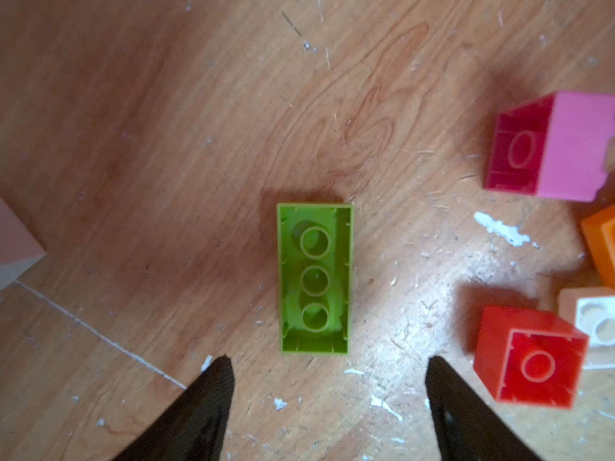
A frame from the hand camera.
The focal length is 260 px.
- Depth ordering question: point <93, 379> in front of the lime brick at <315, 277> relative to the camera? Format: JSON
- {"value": false}
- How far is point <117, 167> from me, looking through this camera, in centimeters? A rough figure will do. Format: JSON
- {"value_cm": 13}
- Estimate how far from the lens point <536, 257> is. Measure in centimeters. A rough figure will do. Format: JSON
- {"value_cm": 11}
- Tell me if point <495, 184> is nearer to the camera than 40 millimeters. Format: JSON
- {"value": false}
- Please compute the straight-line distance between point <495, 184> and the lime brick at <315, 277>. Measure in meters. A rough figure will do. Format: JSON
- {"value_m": 0.09}
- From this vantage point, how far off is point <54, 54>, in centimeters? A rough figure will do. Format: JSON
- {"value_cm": 12}
